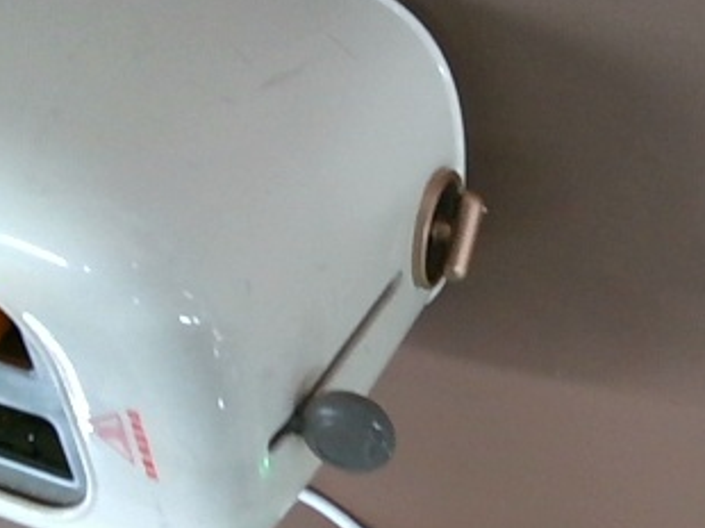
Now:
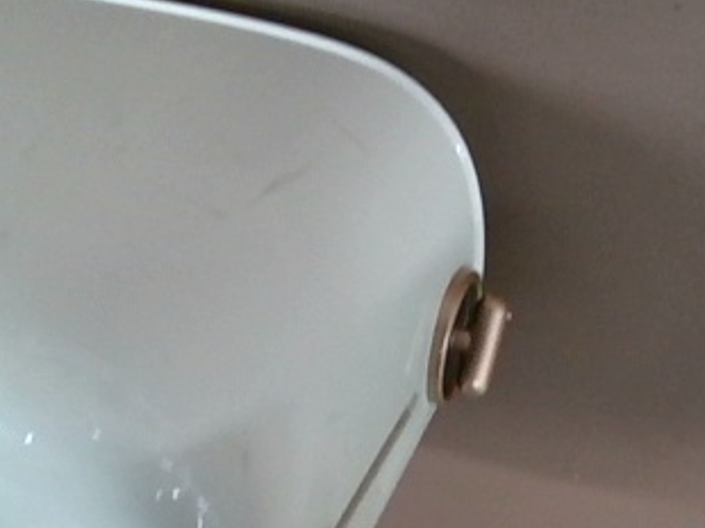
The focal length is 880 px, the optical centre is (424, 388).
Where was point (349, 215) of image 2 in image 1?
[337, 108]
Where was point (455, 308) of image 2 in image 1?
[435, 200]
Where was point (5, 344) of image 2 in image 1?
[58, 191]
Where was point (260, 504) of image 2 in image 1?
[259, 327]
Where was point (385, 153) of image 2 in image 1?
[371, 61]
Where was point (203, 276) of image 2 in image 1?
[213, 147]
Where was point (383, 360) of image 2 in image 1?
[367, 232]
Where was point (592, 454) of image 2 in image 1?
[571, 350]
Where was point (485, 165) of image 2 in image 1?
[465, 80]
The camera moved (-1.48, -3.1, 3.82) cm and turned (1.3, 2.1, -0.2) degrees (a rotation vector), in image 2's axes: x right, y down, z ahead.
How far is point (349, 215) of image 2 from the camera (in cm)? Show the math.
Same point in image 1: (337, 108)
Lens distortion: small
With the camera's turn undone = (337, 108) rotated by (-1.3, -2.1, 0.2) degrees = (306, 128)
Disparity in y = 128 − 215 = -87 px
Pixels from centre = 128 − 388 = -260 px
Depth = (focal length × move down − pixels from centre × move ahead) / disparity = (880 × (-3.1) − (-260) × 3.82) / (-87) = (-2728 − (-993.2)) / (-87) = -1734.8 / (-87) = 19.9 cm
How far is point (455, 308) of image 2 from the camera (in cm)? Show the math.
Same point in image 1: (435, 200)
Lens distortion: small
With the camera's turn undone = (435, 200) rotated by (-1.3, -2.1, 0.2) degrees = (403, 221)
Disparity in y = 221 − 308 = -87 px
Pixels from centre = 221 − 388 = -167 px
Depth = (focal length × move down − pixels from centre × move ahead) / disparity = (880 × (-3.1) − (-167) × 3.82) / (-87) = (-2728 − (-637.94)) / (-87) = -2090.06 / (-87) = 24.0 cm
